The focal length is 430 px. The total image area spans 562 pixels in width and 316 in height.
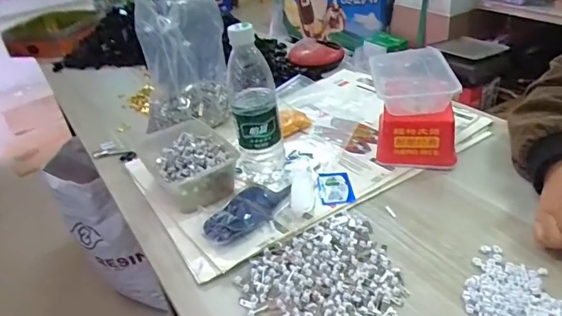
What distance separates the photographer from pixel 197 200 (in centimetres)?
58.7

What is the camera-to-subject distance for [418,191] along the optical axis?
0.596 m

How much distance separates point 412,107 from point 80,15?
1056 millimetres

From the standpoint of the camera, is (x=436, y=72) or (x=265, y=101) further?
(x=436, y=72)

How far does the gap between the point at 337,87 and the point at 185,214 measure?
0.420 meters

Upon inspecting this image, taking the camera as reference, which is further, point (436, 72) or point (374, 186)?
point (436, 72)

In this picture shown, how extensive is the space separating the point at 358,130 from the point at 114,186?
39.9cm

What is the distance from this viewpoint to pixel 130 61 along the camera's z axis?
1.057m

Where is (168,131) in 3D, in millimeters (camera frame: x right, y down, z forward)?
(-178, -42, 683)

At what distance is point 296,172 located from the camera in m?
0.633

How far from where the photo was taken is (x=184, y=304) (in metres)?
0.470

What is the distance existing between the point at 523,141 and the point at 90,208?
93.5 centimetres

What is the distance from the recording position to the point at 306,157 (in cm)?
66.6

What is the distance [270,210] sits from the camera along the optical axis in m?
0.569

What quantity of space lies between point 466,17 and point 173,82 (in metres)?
1.682

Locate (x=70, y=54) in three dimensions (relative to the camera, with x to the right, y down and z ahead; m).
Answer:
(-0.513, -0.254, 1.049)

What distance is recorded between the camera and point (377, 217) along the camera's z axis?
1.816 ft

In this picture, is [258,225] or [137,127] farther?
[137,127]

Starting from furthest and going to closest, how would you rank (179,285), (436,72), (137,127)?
(137,127) → (436,72) → (179,285)

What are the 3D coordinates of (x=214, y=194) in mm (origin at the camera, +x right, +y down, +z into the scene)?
(-93, 52, 600)

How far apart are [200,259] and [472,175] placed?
0.394 meters

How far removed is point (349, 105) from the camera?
2.610ft

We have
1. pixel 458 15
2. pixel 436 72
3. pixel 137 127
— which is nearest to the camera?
pixel 436 72
